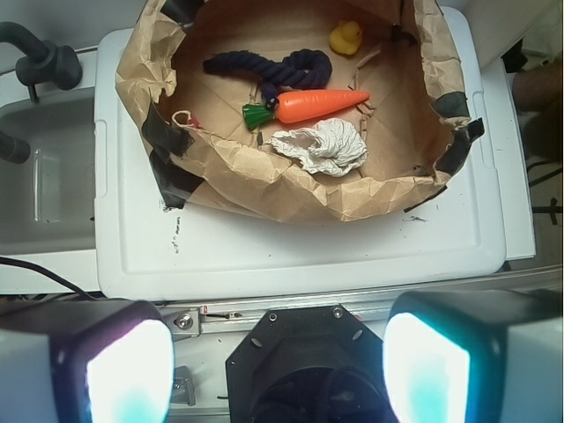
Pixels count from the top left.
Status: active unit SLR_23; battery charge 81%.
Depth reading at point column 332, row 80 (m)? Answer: 0.297
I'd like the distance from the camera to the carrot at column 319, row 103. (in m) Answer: 0.280
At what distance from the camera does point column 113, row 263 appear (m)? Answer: 0.285
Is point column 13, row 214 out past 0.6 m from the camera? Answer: No.
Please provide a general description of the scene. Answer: An open brown paper bag, with pieces of black tape around its edge, holds several small items, including an orange toy vegetable, a dark blue rope and a crumpled white cloth-like item. It stands on a flat white surface beside a grey sink with a dark faucet. Parts of the gripper, with two brightly glowing areas, are visible along the bottom of the view.
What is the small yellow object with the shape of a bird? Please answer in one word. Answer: Duck
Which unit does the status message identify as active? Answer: Unit SLR_23
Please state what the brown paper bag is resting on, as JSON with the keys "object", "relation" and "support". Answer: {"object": "brown paper bag", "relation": "on", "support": "white plastic lid or board"}
